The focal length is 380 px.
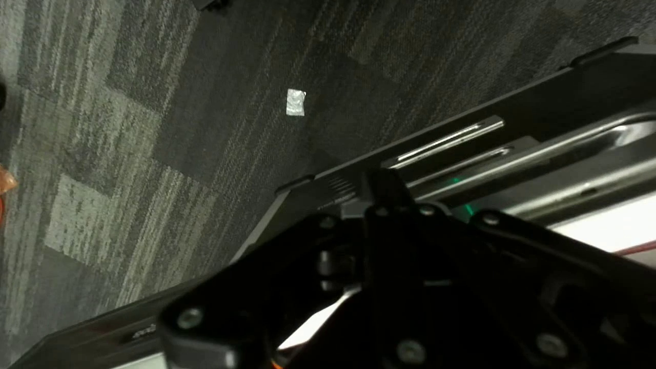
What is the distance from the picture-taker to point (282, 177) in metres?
1.01

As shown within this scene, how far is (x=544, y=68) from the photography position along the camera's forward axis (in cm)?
83.2

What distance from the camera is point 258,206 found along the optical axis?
1049mm
